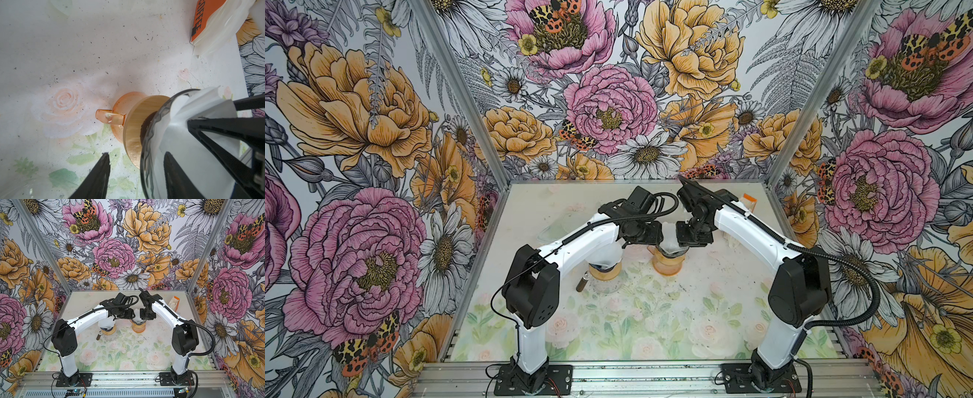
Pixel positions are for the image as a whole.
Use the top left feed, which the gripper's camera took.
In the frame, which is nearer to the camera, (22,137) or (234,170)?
(234,170)

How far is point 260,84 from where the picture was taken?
0.423m

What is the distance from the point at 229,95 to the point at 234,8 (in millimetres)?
255

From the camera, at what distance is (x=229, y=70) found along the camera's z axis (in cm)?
36.7

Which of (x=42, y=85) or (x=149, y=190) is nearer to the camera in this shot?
(x=149, y=190)

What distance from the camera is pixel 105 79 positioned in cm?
22.6

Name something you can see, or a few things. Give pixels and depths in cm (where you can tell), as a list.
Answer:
- clear glass dripper (146, 146)
- white coffee filter (188, 110)
- orange label (208, 9): 25.6 cm

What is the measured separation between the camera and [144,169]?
0.271ft

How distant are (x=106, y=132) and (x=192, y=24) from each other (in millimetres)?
352

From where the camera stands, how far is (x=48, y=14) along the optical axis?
0.192 meters

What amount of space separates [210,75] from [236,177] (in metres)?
0.315

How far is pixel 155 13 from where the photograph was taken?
10.35 inches

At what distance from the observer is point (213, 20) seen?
24.3 centimetres

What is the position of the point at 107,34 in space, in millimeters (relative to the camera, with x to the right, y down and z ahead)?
(-51, -124, 226)

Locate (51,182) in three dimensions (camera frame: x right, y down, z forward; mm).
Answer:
(-136, 131, 200)

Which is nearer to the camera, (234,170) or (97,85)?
(234,170)

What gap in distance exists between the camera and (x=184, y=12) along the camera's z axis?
0.966 ft

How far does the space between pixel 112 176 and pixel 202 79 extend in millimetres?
333
